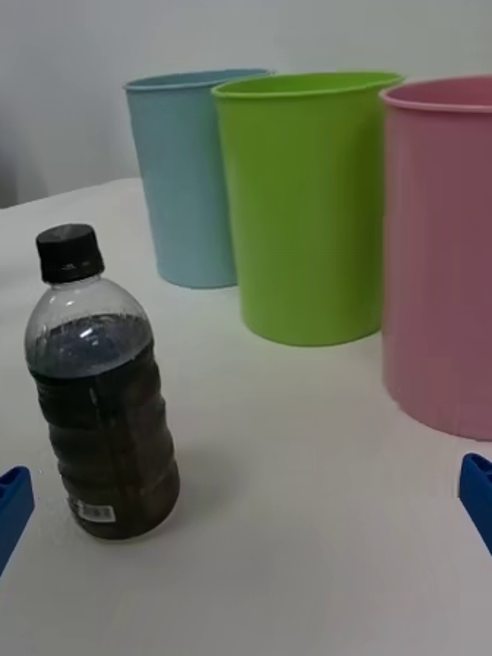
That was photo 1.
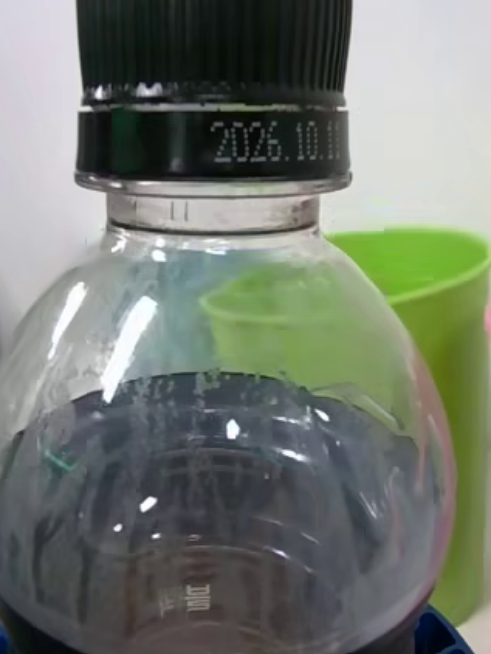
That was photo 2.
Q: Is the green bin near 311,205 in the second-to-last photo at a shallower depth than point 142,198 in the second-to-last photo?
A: Yes.
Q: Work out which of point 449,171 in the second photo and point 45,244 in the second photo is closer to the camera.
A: Point 449,171 in the second photo.
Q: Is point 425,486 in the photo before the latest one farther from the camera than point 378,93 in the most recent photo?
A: No.
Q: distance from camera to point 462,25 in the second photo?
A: 46.8 cm.
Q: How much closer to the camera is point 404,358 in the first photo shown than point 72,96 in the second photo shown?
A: 53.0 cm.
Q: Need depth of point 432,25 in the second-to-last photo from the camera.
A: 59.0 cm.
